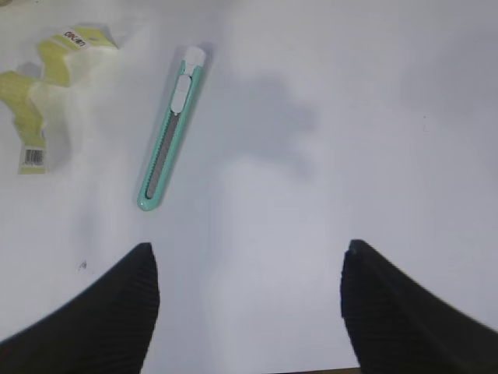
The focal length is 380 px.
Prompt: How much does the wrist need to advance for the fingertips to be even with the waste paper located at <28, 119> in meters? Use a full sentence.
Response: Measured along the approach axis, the fingertips are short of the waste paper located at <28, 119> by 0.172 m.

Prompt: How far does the TCP still need to travel forward to reach the level of the teal knife located at <171, 140> in meters? Use a full sentence.
Response: Along the tool axis, the teal knife located at <171, 140> sits beyond the tool tip by 0.170 m.

Prompt: What lateral correction lines the TCP up with the teal knife located at <171, 140> in meters? Use a full sentence.
Response: Taken left-right from the claw, the teal knife located at <171, 140> is located 0.053 m to the left.

Prompt: L/R offset to the waste paper located at <28, 119> from the tips in meters? Use a full sentence.
Response: The side-to-side move that centers the gripper on the waste paper located at <28, 119> is 0.154 m to the left.

